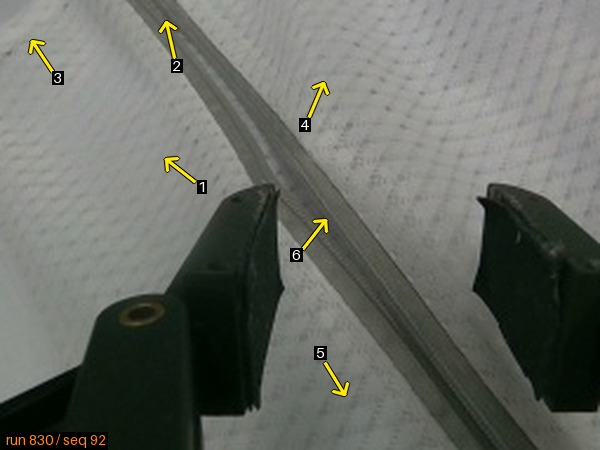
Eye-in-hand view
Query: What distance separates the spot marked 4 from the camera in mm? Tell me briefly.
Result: Around 153 millimetres.
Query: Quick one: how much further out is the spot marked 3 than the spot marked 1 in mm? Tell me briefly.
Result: 36 millimetres more distance.
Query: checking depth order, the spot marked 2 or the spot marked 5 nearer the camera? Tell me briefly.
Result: The spot marked 5 is the nearer one.
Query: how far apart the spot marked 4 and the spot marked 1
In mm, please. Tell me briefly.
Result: About 57 millimetres, straight-line.
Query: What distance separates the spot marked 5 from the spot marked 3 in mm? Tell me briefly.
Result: Roughly 178 millimetres in a straight line.
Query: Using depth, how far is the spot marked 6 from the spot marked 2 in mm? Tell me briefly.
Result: The distance is about 103 millimetres.
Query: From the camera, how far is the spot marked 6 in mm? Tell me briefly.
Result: I'd estimate 142 millimetres.
